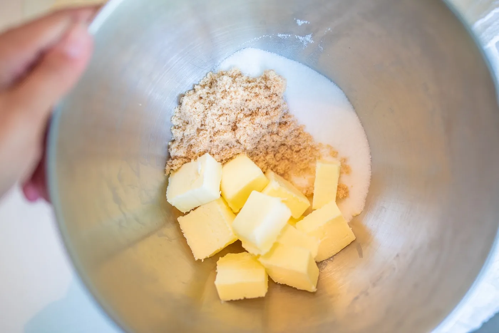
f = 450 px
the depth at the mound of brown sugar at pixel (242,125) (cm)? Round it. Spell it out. Twenty-three centimetres.
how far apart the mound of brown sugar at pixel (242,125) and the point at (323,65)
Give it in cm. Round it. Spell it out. Six centimetres.
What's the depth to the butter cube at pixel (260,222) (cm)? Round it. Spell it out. Twenty centimetres.
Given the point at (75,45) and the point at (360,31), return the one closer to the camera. The point at (75,45).
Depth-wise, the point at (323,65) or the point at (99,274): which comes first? The point at (99,274).
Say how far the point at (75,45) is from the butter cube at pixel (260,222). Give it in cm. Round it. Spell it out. Ten centimetres.
